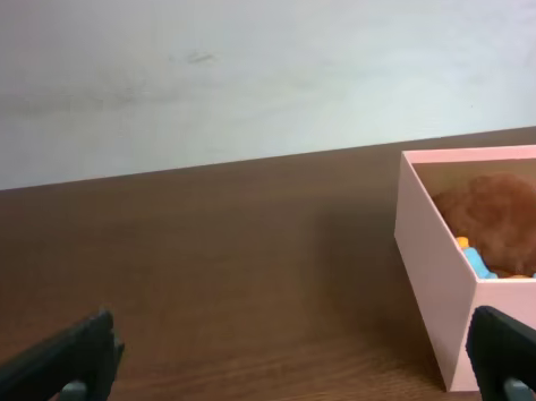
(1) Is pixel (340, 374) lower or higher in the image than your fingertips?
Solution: lower
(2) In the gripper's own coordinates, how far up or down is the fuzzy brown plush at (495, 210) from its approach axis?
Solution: 7.7 cm down
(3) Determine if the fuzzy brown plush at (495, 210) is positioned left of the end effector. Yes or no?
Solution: no
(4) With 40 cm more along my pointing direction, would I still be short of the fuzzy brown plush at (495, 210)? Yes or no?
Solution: no
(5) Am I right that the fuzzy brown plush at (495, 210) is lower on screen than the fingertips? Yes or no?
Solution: no
